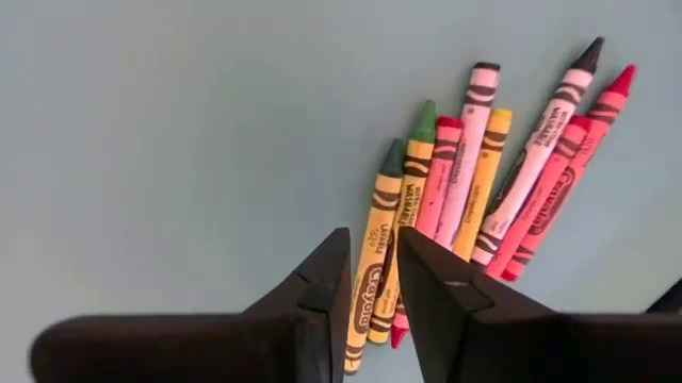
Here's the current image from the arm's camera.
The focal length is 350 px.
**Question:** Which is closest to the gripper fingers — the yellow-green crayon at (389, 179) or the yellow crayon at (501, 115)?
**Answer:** the yellow-green crayon

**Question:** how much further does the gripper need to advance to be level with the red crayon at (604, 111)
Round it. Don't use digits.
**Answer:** three centimetres

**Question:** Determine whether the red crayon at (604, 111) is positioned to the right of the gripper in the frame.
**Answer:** yes

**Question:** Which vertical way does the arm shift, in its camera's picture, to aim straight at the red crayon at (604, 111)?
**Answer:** up

